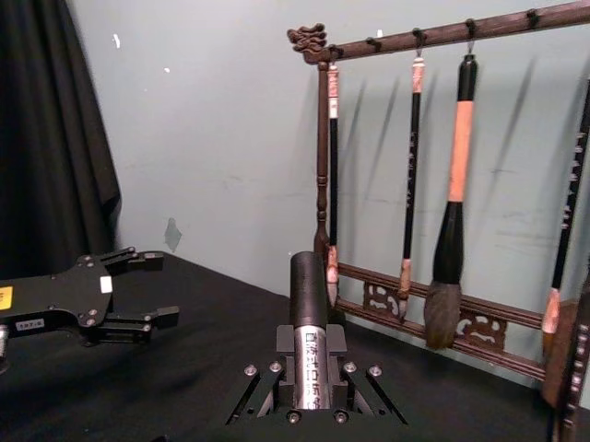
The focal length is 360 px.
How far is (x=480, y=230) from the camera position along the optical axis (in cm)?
36.6

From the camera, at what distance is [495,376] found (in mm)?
382

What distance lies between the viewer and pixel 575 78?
0.963 ft

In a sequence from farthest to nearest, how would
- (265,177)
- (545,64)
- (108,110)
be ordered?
(108,110), (265,177), (545,64)

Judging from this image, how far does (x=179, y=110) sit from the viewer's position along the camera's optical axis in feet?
2.208

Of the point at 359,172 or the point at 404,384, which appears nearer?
the point at 404,384

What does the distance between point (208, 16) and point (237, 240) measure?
0.367 m

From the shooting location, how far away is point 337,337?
0.520 feet

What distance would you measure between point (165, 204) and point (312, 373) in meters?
0.695

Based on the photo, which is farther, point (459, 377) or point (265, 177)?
point (265, 177)

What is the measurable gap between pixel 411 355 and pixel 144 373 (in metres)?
0.305

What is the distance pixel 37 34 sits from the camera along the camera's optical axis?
0.791 metres

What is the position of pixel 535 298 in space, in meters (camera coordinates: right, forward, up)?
(0.234, 0.347, -0.075)

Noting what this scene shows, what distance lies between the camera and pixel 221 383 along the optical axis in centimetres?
38.3

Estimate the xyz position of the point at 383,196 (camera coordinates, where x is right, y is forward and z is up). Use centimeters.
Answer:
(10.8, 43.2, 2.9)

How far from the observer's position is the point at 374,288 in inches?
15.56

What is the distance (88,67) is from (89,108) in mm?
110

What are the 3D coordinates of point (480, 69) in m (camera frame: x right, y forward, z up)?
(0.176, 0.337, 0.142)

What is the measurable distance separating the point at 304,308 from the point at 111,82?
0.865 meters

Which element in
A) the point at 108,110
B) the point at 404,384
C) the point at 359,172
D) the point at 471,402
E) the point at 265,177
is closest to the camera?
the point at 471,402

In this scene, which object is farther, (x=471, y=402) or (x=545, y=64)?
(x=471, y=402)

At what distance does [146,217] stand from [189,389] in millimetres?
559

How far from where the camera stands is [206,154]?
2.115 feet
